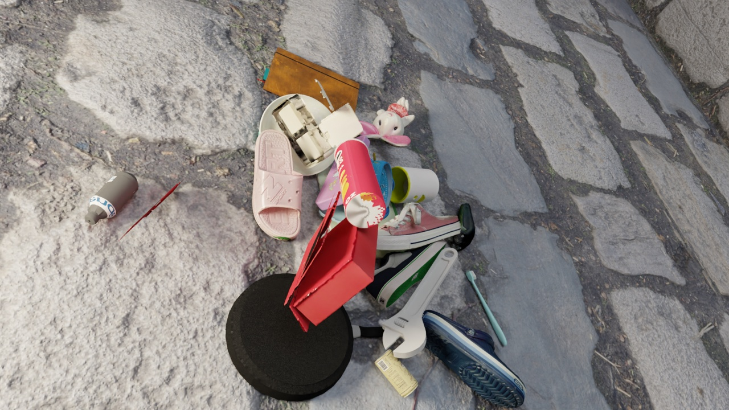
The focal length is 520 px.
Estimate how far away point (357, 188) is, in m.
0.902
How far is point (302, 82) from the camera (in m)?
1.312
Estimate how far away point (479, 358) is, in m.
0.953
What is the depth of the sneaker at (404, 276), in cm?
107.6
